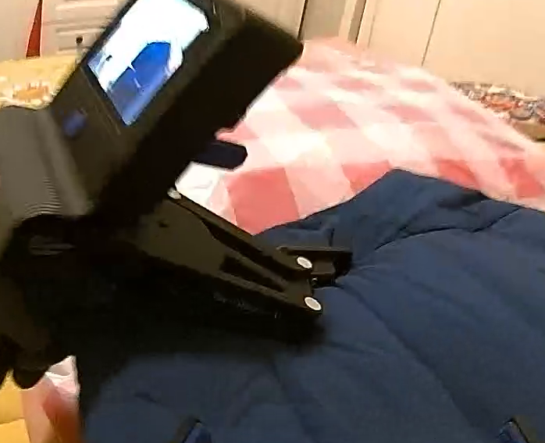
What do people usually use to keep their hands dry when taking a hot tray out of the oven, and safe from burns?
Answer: Oven mitts
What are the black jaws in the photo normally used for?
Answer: Gripping and picking things up
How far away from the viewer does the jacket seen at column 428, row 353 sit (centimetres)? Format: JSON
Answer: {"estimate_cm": 16.7}
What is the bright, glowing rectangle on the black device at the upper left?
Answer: A small display screen
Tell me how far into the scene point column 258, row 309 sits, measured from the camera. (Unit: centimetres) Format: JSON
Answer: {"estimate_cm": 17.7}
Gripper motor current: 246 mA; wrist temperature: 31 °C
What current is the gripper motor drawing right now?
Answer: The gripper motor is drawing 246 mA.
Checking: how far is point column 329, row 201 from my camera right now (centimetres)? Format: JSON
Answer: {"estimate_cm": 40.6}
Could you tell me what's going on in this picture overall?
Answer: A black gripper with a small lit screen is reaching over a dark blue, quilted-looking piece of fabric. The fabric lies on a pink and white checked cloth, and there are pale, cabinet-like surfaces in the background.
